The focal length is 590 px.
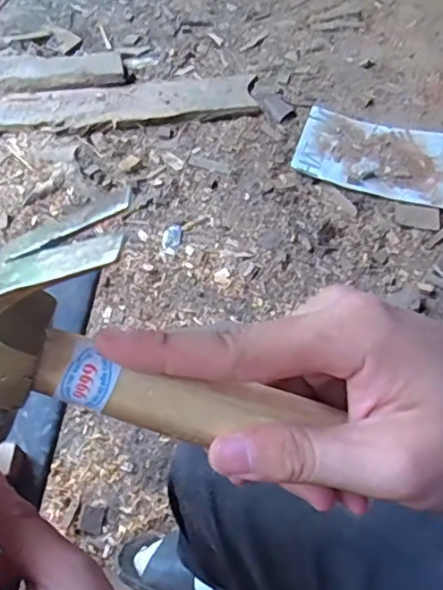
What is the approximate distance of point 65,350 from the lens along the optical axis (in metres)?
0.201

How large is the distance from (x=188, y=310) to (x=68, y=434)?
359 mm

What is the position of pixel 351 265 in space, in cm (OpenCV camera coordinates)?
(30.2, -6.8, 137.5)

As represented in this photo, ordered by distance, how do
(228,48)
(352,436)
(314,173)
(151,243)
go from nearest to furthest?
(352,436) → (151,243) → (314,173) → (228,48)

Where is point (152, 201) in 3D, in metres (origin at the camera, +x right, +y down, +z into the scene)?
(-0.171, -0.233, 1.465)

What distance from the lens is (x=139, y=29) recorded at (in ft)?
6.595

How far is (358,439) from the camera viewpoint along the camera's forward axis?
19.6cm

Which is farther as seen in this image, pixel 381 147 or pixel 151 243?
pixel 381 147

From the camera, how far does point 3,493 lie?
0.240m

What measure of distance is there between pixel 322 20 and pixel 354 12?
118mm

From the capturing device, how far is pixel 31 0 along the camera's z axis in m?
2.086

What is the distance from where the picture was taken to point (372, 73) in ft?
6.110

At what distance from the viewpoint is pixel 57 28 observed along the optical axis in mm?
2028

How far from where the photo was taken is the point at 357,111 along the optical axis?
5.707ft

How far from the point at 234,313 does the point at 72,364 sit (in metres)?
1.072

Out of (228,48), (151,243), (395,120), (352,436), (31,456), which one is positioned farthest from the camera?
(228,48)

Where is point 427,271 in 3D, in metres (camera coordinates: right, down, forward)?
(0.477, -0.056, 1.368)

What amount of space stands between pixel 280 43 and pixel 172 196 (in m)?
0.827

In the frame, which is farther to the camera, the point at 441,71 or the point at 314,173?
the point at 441,71

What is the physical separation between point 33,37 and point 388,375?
2.126 metres

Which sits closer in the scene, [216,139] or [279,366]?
[279,366]

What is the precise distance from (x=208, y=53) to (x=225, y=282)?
38.77 inches

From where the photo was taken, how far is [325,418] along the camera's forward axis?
8.77 inches
